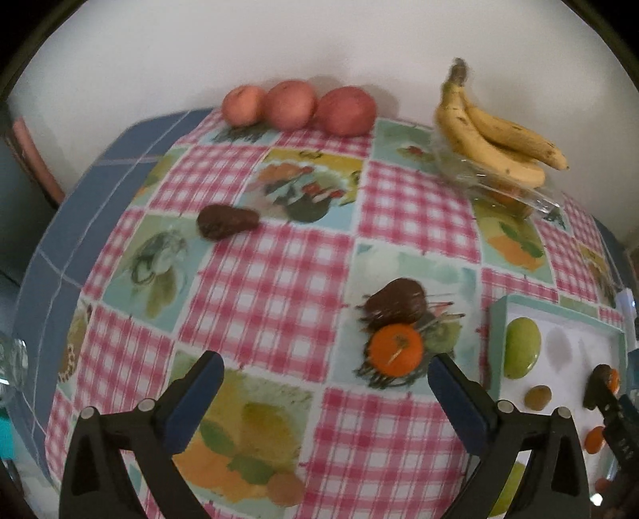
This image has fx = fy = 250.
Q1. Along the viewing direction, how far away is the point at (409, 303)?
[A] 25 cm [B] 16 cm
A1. B

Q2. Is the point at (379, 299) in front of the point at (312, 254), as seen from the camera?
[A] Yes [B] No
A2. A

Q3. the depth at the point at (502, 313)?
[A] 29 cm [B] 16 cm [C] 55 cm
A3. B

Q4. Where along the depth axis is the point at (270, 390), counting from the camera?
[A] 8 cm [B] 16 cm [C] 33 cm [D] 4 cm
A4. B

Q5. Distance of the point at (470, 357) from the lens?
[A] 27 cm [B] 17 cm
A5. B

